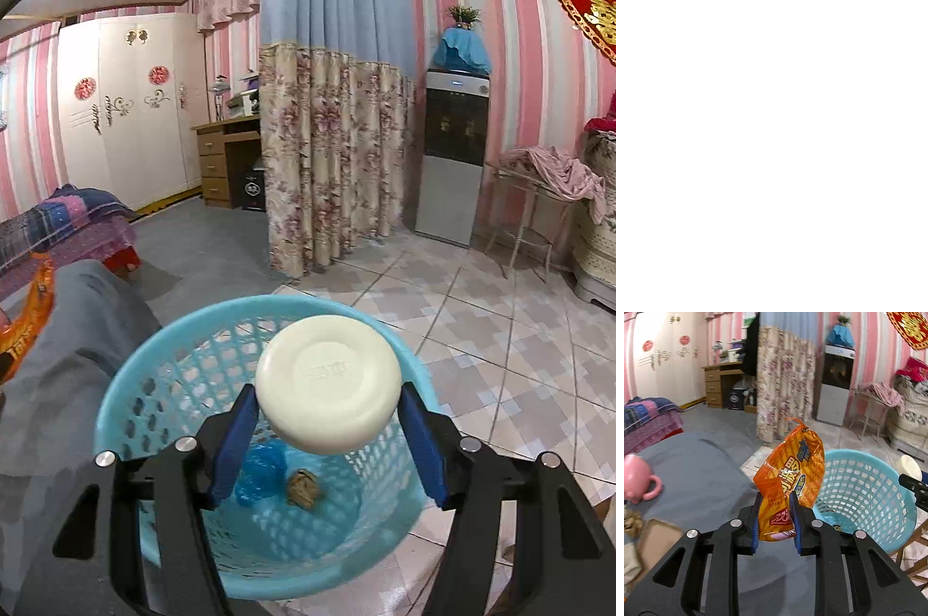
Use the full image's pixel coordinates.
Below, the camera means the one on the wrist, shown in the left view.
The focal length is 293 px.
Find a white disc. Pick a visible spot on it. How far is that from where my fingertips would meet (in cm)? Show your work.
Where the fingertips would meet: at (328, 391), depth ~ 12.9 cm
White disc: at (328, 381), depth ~ 10.7 cm
Forward = object depth - fingertip depth = 10.7 - 12.9 = -2.2 cm
Right of the fingertips ~ -0.1 cm
Down from the fingertips ~ -1.0 cm
Total distance = sqrt(forward**2 + right**2 + down**2) = sqrt((-2.2)**2 + (-0.1)**2 + (-1.0)**2) = 2.4 cm
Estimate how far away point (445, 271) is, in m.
1.312
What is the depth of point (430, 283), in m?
1.230
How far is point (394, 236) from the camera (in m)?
1.609
